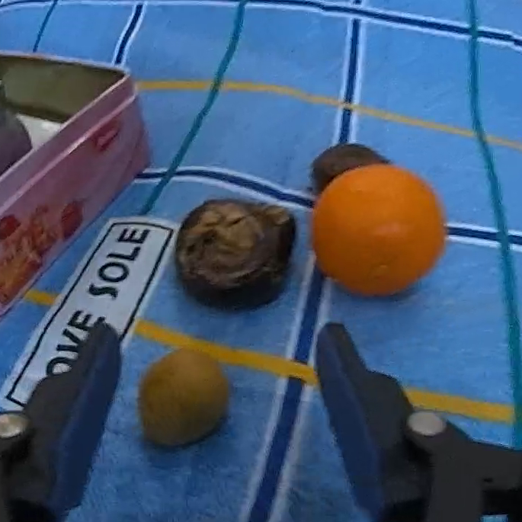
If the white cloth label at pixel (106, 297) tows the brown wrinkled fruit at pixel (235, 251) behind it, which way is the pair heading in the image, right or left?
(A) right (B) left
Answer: B
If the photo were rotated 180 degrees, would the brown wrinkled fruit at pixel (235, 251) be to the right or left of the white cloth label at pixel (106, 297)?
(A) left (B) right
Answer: A
